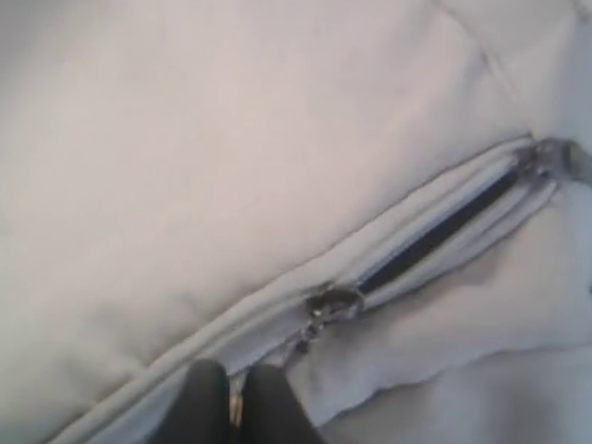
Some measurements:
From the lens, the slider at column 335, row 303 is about 17.9 centimetres away.
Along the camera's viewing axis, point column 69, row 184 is 26.0 centimetres out.
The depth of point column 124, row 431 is 18.6 centimetres.
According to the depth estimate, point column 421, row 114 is 20.5 centimetres from the camera.
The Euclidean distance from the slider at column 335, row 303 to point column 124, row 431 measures 6.5 centimetres.
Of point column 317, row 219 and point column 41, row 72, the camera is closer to point column 317, row 219.
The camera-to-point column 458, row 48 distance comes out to 21.6 centimetres.
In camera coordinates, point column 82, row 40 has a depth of 28.8 centimetres.
